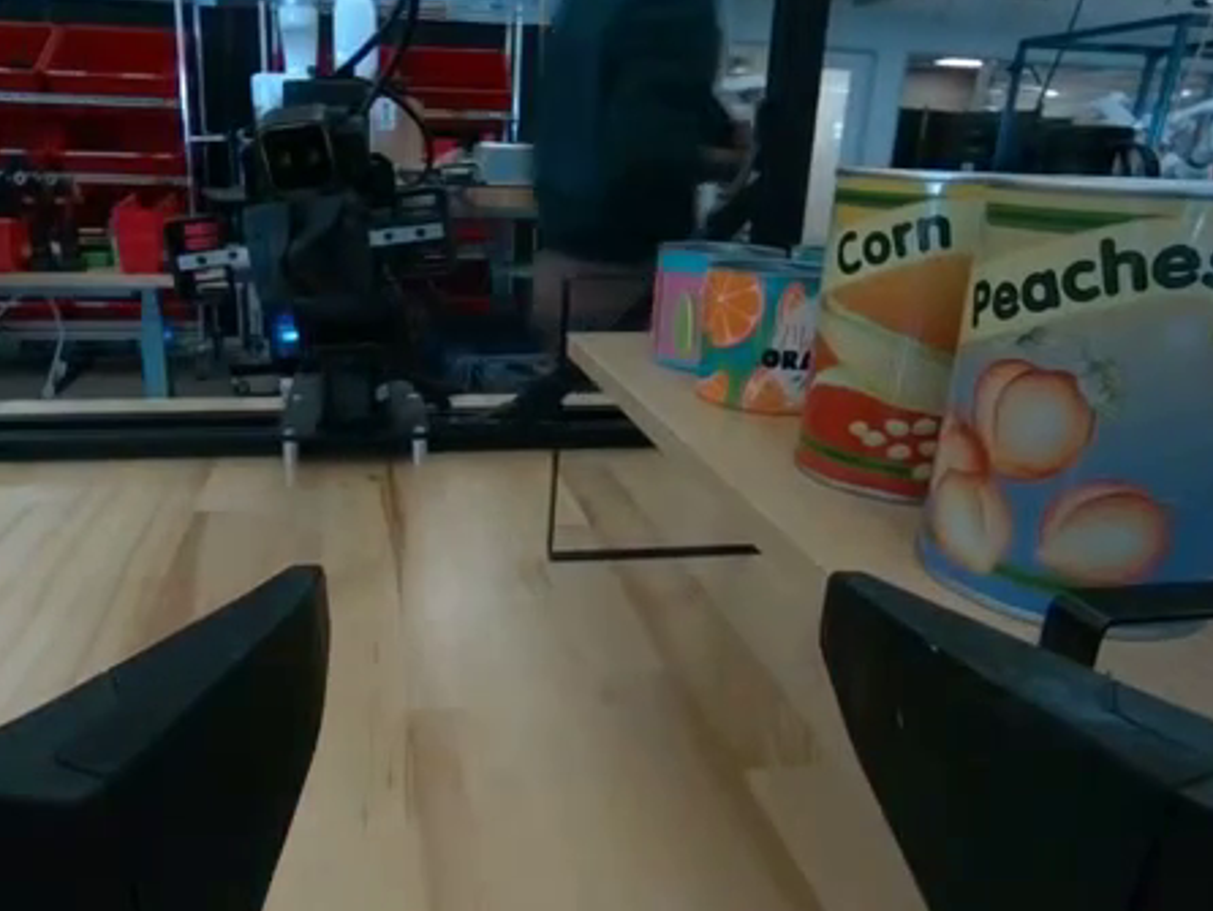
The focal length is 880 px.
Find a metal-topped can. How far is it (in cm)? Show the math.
Position in the image: (907, 213)
Endpoints: (859, 490), (915, 171)
Size in the image = √((915 - 859)² + (490 - 171)²) = 324 px
Physical size ≈ 9.6 cm
Distance from the camera = focal length × physical size / size in the image = 880 × 9.6 / 324 = 26.1 cm
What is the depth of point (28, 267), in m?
2.253
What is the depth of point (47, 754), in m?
0.061
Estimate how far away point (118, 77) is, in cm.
390.1
